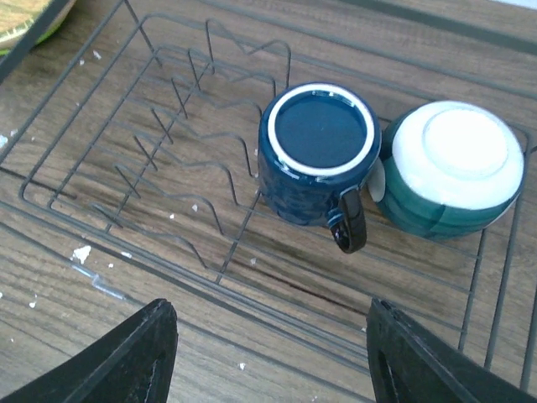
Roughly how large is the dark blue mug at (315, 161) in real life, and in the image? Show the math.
Real span ≈ 11.5 cm
Edges: (306, 225), (327, 83)
Span in the image = √((327 - 306)² + (225 - 83)²) = 144 px
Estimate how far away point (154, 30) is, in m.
0.390
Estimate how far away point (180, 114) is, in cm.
34.9
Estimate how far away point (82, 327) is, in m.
0.279
